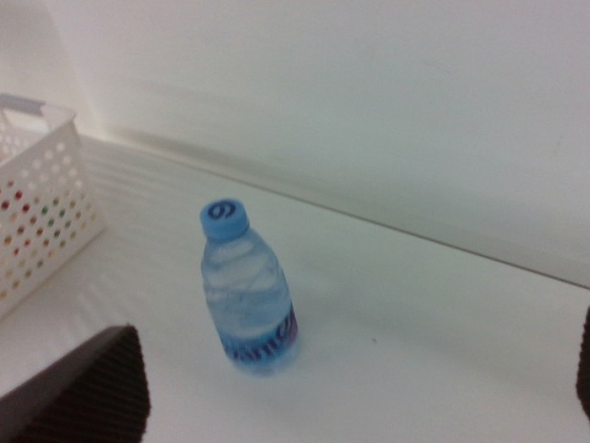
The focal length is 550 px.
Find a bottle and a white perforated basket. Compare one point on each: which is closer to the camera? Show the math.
Bottle: at (245, 283), depth ≈ 42.0 cm
White perforated basket: at (23, 211), depth ≈ 55.9 cm
Depths: 42.0 < 55.9
Closer to the camera: bottle
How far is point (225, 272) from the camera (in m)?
0.410
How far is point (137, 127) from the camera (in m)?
0.788
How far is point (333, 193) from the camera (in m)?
0.680
